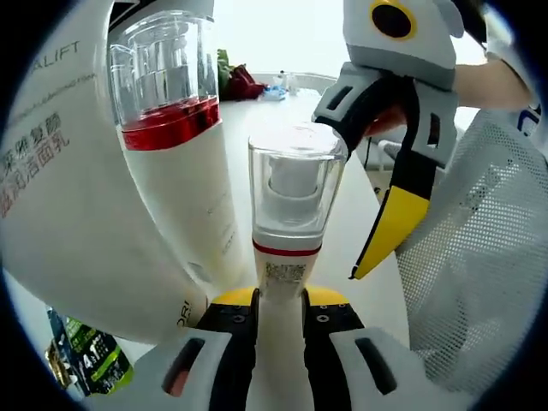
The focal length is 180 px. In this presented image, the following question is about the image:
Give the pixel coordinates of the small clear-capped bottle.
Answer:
(289, 214)

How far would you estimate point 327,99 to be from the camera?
0.10 metres

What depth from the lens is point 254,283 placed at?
13.6cm

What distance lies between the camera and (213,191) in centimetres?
7.7

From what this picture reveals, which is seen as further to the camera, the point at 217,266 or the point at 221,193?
the point at 217,266

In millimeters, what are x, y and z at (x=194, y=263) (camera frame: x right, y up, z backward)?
(-49, -34, -95)

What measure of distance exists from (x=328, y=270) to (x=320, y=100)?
13.5 centimetres

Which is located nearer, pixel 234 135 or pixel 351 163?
pixel 351 163

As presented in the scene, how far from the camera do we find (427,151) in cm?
6.7

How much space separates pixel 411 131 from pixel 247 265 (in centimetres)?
15.5

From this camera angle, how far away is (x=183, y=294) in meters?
0.07

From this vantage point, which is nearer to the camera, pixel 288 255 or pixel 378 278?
pixel 288 255

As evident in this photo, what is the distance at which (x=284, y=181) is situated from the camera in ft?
0.16

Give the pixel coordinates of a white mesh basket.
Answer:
(479, 256)

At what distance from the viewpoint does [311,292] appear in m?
0.10

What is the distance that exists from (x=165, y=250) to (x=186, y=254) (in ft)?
0.10

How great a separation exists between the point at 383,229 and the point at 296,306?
0.09 meters

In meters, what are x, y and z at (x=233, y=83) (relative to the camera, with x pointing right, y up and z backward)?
(-0.211, 0.579, -0.701)

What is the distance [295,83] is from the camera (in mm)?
1117
